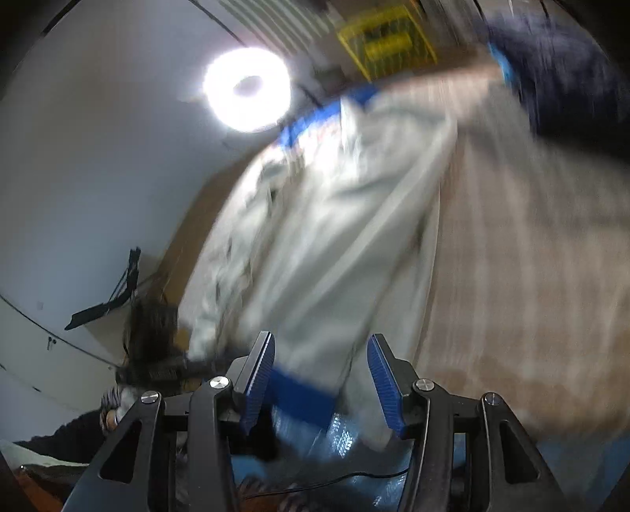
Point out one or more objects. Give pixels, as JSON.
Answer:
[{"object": "ring light", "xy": [248, 89]}, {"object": "blue band", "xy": [299, 394]}, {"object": "yellow crate", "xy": [390, 39]}]

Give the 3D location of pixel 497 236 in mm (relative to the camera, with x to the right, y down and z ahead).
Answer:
(156, -32, 165)

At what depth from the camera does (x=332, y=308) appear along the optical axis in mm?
238

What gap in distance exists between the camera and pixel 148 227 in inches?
79.90

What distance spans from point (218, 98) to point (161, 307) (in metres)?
0.74

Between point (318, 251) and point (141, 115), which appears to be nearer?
point (318, 251)

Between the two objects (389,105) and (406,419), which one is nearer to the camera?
(406,419)

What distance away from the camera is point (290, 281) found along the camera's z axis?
29.9 cm

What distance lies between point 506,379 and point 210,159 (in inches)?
112.84

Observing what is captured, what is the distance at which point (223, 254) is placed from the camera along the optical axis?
1.690 ft

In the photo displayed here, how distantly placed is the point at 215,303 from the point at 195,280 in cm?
21.4

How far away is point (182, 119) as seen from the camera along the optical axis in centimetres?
183.1

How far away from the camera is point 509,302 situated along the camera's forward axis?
0.453ft

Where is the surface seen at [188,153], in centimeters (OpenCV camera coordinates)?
(-135.5, -126.9, 209.6)

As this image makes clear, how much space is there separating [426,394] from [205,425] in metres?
0.07

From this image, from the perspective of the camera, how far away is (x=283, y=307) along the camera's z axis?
11.30 inches

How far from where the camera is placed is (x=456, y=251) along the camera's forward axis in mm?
186

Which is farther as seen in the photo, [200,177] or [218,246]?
[200,177]
